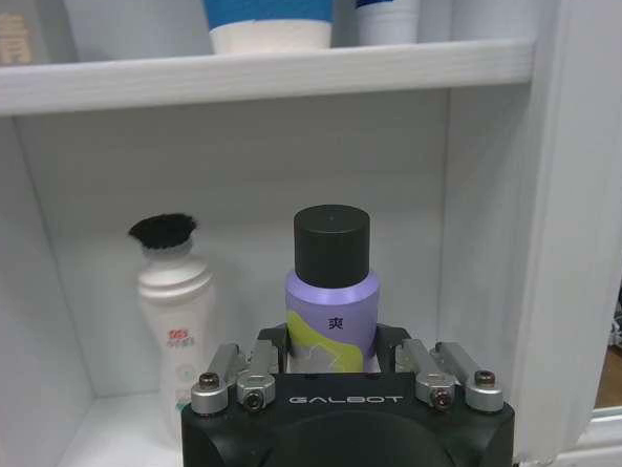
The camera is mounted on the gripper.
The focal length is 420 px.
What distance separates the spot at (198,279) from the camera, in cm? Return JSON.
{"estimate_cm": 22.3}
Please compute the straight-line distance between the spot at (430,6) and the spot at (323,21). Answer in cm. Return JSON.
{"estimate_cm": 8.3}
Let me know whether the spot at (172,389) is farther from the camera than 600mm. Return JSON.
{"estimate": false}
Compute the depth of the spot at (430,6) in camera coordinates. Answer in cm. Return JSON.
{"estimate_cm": 22.8}
